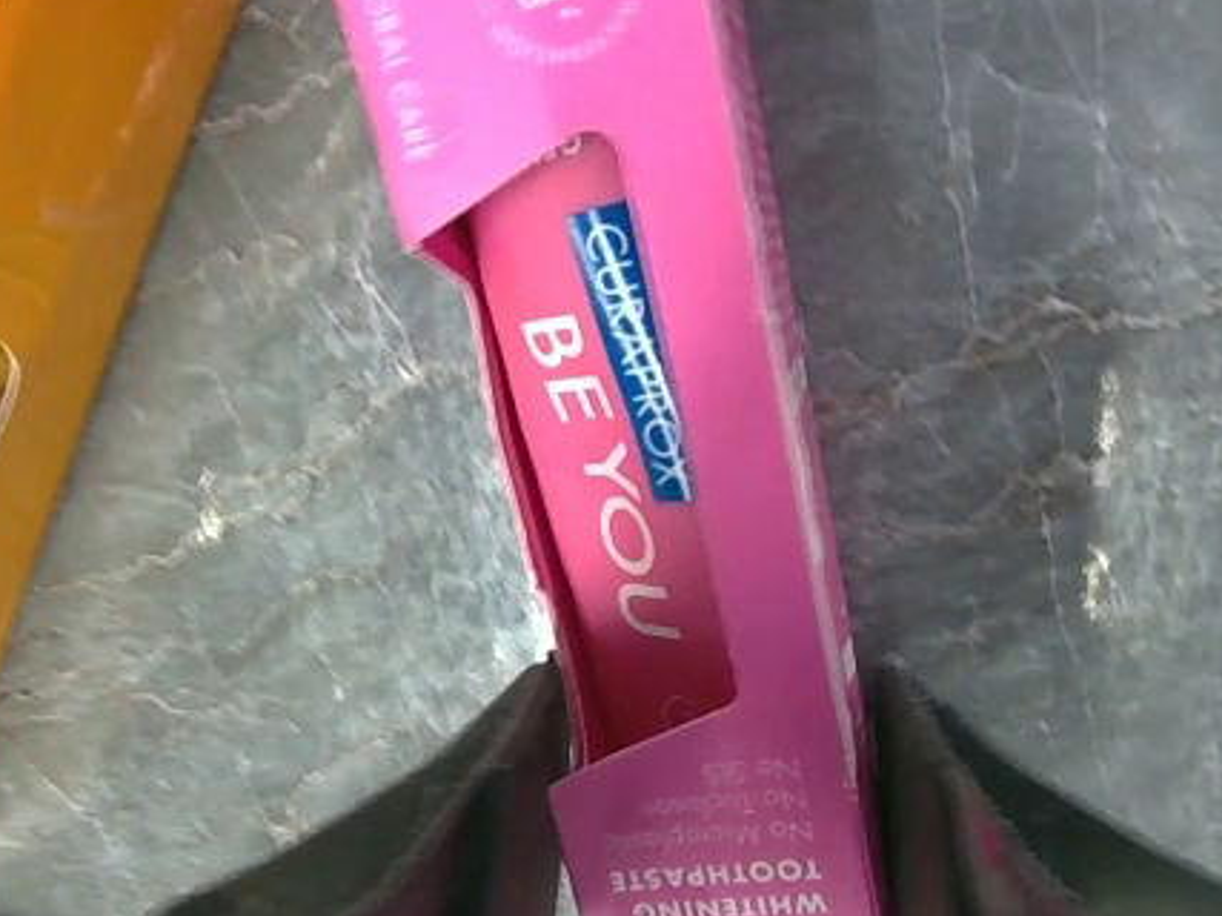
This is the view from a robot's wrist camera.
The depth of the pink toothpaste box is 104 millimeters.
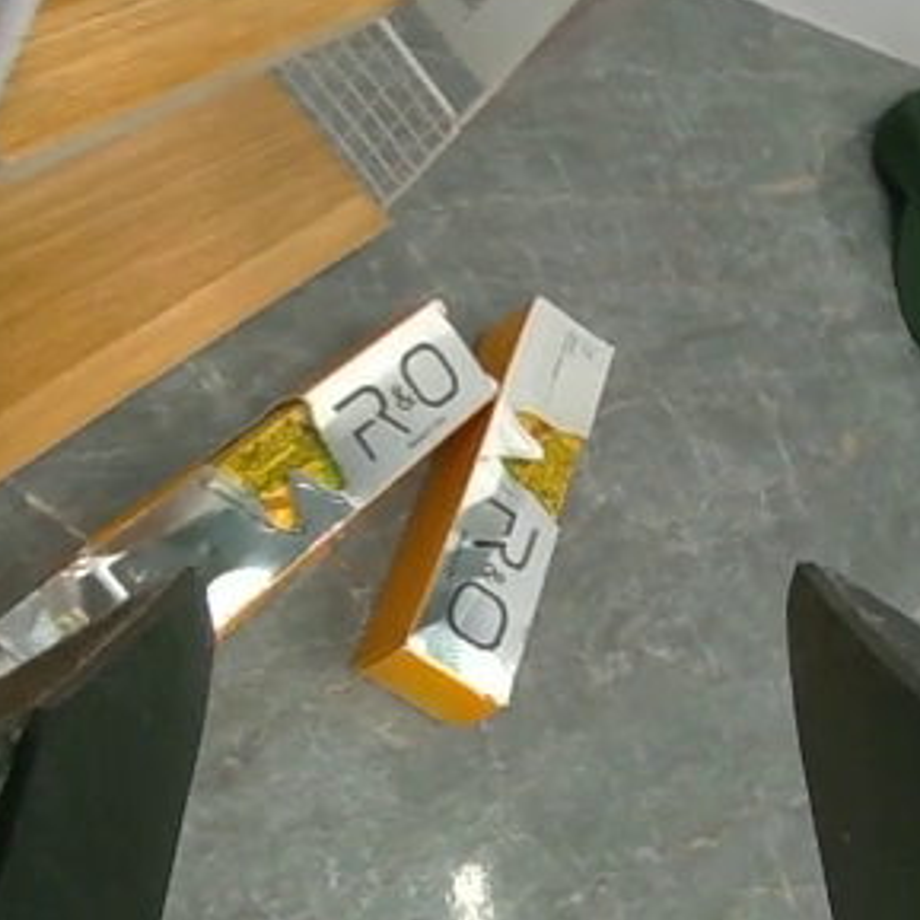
The depth of the box at [453, 612] is 468 millimeters.
